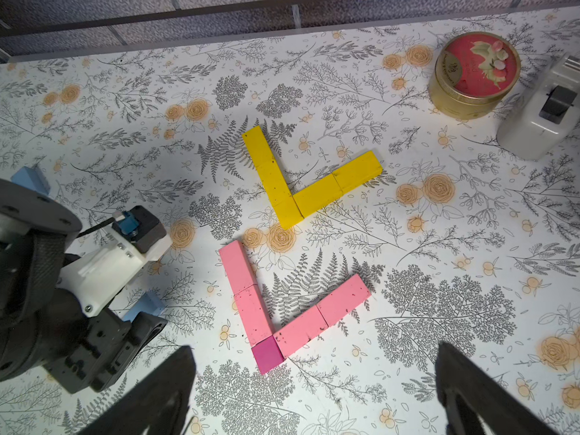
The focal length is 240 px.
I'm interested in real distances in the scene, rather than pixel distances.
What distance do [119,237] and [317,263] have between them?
8.46 inches

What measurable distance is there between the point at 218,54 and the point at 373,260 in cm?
42.1

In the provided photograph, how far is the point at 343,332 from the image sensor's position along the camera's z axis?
288mm

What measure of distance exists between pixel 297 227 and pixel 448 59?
0.290 m

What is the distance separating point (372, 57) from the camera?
38.1 cm

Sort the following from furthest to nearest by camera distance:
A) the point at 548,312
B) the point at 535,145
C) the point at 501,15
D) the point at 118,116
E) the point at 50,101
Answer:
1. the point at 50,101
2. the point at 118,116
3. the point at 501,15
4. the point at 535,145
5. the point at 548,312

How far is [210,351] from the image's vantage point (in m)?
0.317

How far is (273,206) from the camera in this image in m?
0.334

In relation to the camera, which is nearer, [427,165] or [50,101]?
[427,165]

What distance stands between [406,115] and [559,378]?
1.107 feet

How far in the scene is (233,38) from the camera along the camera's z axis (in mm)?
454

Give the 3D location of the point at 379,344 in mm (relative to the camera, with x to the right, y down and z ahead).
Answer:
(106, 138, 276)

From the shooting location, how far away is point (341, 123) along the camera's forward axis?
362 millimetres

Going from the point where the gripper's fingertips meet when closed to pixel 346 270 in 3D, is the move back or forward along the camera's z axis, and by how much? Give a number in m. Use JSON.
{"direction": "forward", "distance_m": 0.211}

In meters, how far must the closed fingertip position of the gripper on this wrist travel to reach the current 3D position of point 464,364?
0.052

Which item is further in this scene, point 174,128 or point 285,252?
point 174,128

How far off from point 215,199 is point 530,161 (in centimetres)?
43.0

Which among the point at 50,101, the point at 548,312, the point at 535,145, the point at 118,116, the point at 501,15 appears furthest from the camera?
the point at 50,101

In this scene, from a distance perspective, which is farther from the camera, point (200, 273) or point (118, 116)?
point (118, 116)

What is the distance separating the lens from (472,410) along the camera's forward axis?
6.5cm

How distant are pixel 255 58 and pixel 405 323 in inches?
17.56

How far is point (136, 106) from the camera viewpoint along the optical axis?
455 mm

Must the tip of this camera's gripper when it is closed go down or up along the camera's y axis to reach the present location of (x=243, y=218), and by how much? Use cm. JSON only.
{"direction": "up", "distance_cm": 5.0}

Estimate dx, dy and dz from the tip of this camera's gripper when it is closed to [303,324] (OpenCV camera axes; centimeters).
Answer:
(0.8, 6.6, 19.2)

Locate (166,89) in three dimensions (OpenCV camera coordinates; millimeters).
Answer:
(-213, -208, 451)

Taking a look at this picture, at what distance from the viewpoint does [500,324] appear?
9.96 inches

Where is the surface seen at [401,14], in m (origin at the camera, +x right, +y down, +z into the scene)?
(0.194, -0.328, 0.409)
